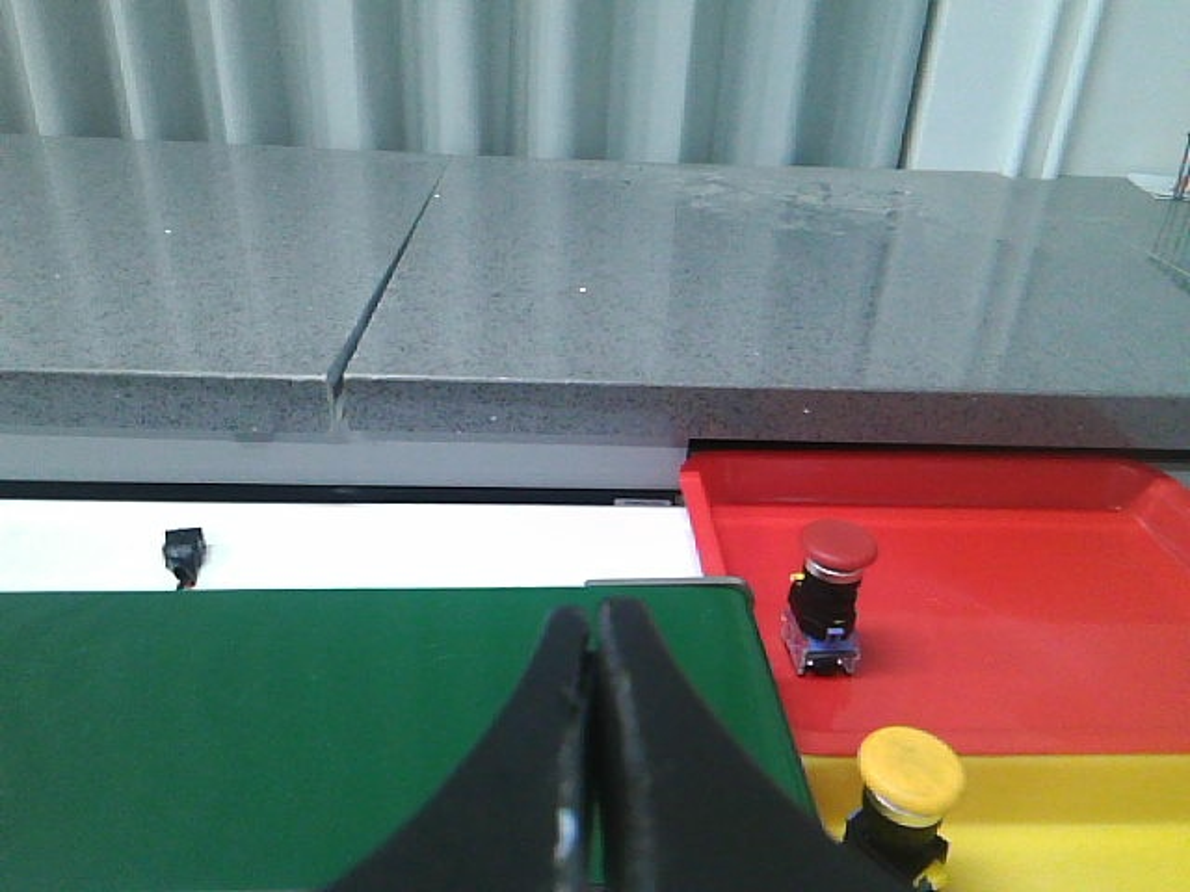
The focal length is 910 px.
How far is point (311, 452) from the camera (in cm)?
59.8
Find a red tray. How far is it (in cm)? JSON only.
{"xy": [1023, 627], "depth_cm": 51.7}
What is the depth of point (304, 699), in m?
0.362
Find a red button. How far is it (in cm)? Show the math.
Location: (841, 547)
Edges: (804, 545), (876, 545)
Span in pixels = 876 − 804 = 72 px
True span ≈ 3.5 cm
Depth = focal length × true span ÷ span in pixels = 910 × 3.5 ÷ 72 = 44.2 cm
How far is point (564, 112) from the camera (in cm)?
108.7
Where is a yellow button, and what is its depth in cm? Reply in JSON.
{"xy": [912, 770], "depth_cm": 33.3}
